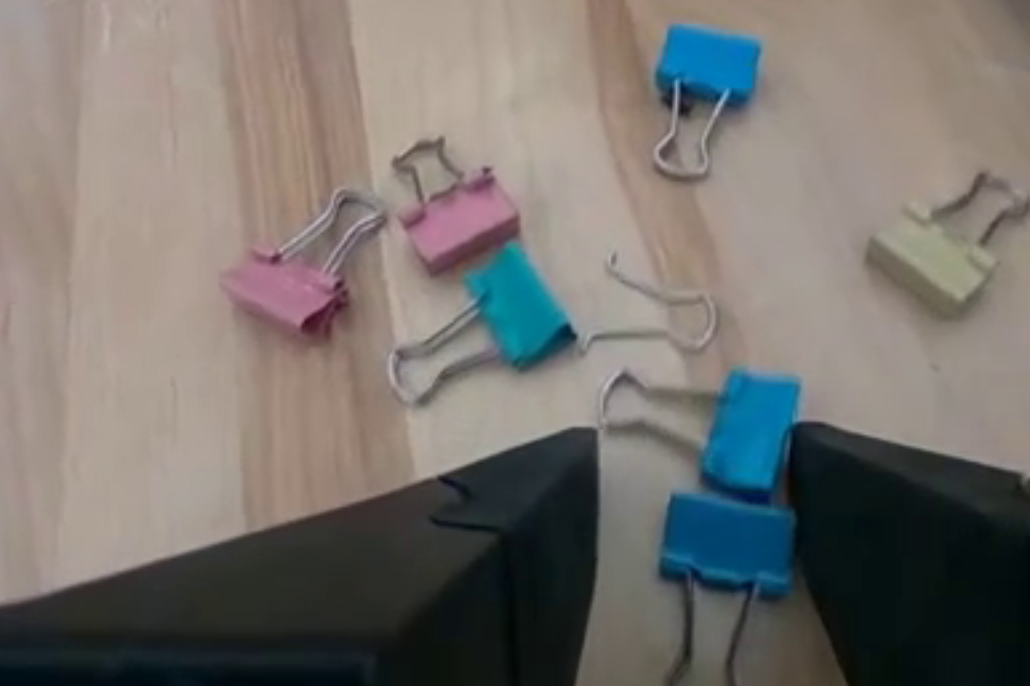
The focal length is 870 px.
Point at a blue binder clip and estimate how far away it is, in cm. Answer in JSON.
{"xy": [516, 308], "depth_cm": 11.5}
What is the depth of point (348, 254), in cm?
12.4
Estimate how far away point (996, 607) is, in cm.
6.3
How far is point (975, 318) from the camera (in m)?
0.117
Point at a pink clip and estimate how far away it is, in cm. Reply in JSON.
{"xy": [462, 220], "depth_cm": 12.0}
